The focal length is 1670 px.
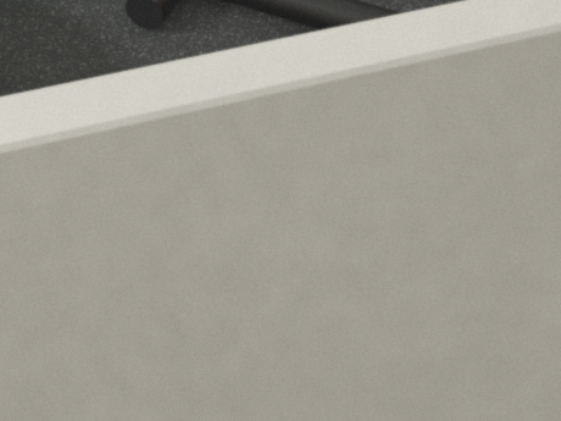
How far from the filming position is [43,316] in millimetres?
310

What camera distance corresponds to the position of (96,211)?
297 millimetres

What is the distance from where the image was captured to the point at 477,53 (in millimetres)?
308

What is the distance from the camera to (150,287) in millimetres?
316

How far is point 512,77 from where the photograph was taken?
0.317m
